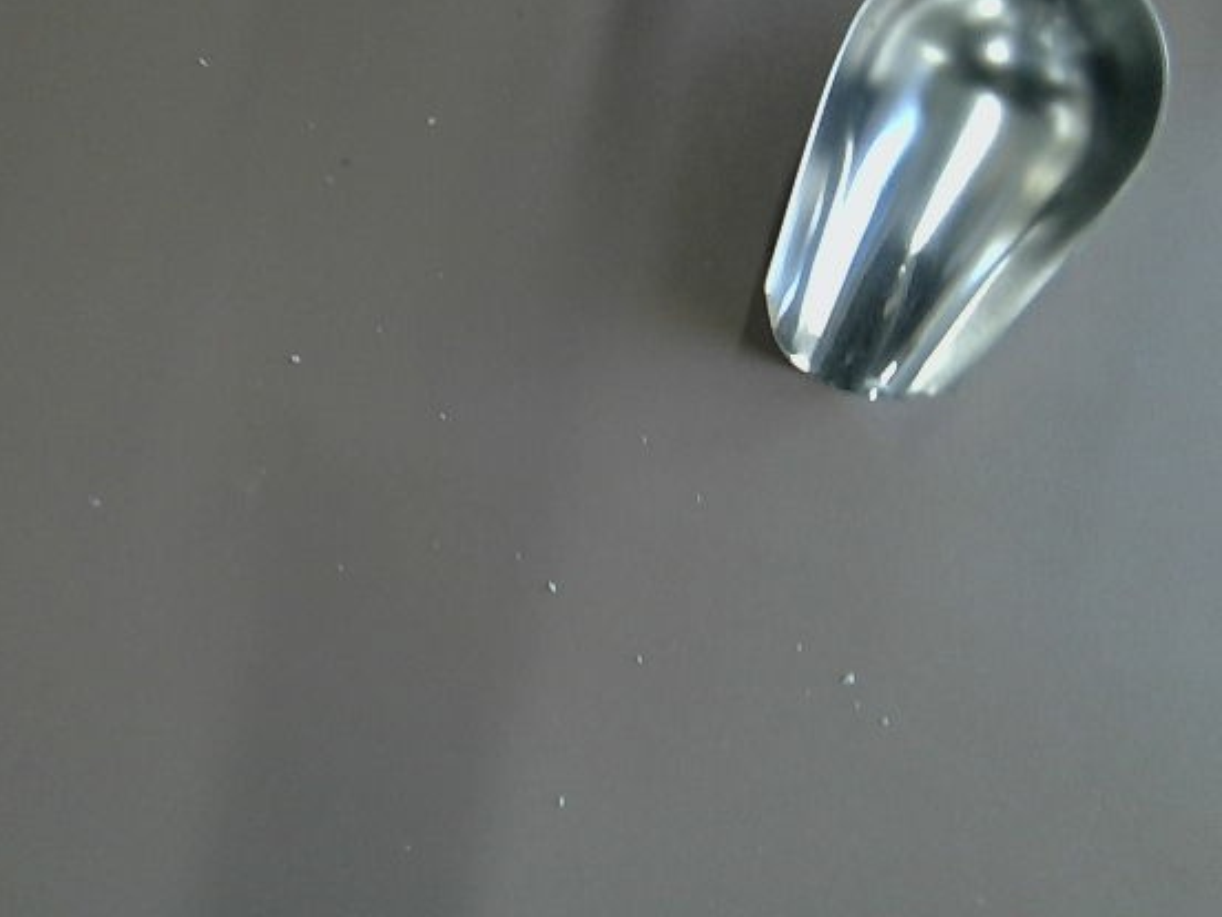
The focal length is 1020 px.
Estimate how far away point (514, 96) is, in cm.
36.2
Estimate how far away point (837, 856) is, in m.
0.335
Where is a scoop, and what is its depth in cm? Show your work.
Position in the image: (992, 98)
Edge pixels: (840, 55), (1125, 177)
Size in the image = √((1125 - 840)² + (177 - 55)²) = 310 px
True size ≈ 9.5 cm
Depth = focal length × true size / size in the image = 1020 × 9.5 / 310 = 31.3 cm
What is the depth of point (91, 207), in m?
0.366
